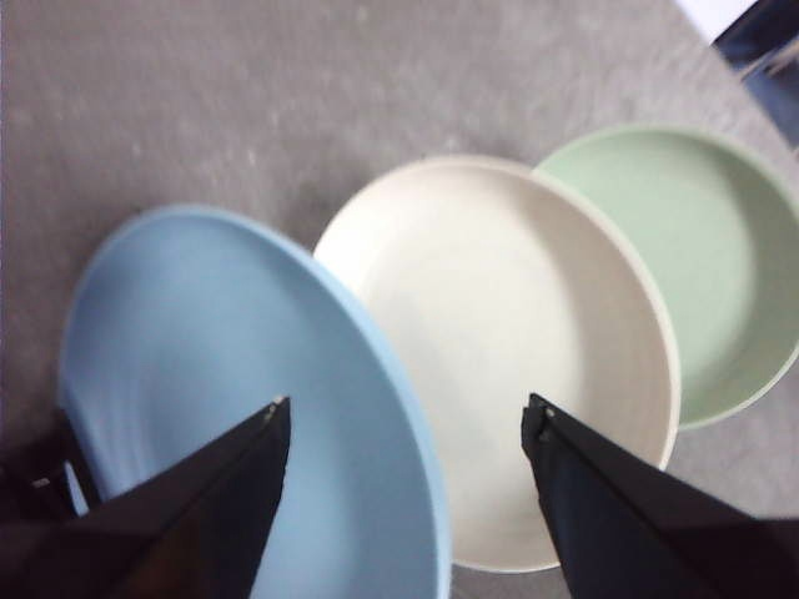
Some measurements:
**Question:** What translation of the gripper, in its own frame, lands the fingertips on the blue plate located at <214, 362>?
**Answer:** left 0.078 metres / down 0.032 metres / forward 0.091 metres

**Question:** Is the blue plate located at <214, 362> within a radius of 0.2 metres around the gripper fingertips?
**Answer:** yes

